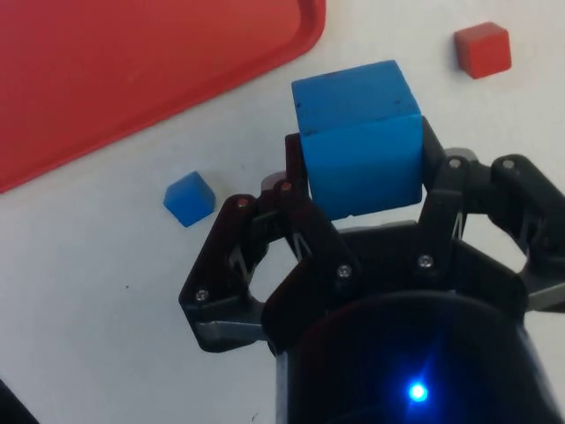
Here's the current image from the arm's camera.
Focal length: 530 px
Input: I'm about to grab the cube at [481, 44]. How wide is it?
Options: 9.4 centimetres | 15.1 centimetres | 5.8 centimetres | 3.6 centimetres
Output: 3.6 centimetres
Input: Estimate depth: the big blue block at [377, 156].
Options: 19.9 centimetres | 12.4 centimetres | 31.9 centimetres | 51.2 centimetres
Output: 19.9 centimetres
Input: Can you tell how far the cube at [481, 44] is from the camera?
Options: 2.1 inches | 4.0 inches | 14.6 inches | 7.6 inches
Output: 14.6 inches
